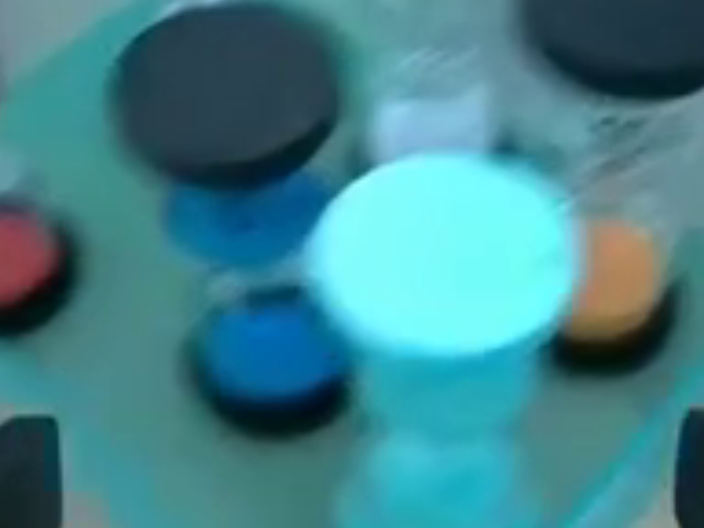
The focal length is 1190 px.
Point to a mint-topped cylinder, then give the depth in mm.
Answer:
[434, 361], 190 mm

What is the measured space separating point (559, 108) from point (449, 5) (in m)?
0.047

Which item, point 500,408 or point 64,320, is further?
point 64,320

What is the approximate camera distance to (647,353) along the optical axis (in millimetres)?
301

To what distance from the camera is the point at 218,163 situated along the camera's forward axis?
216mm

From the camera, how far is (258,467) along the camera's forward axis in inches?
11.36

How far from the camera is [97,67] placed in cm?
38.5

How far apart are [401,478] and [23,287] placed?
0.127 m

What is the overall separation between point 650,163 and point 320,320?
8.4 centimetres

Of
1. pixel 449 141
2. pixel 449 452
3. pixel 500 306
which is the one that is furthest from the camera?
pixel 449 141

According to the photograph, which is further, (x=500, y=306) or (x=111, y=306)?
(x=111, y=306)

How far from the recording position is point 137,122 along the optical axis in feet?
0.732

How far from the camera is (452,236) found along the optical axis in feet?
0.665

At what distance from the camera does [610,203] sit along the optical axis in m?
0.268

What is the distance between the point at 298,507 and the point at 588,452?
0.070m

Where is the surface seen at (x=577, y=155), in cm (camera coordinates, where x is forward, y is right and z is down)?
(25.6, 4.7, -2.3)

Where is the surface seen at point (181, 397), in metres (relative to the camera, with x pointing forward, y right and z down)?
(0.302, -0.044, 0.034)

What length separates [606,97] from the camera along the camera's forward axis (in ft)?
0.758
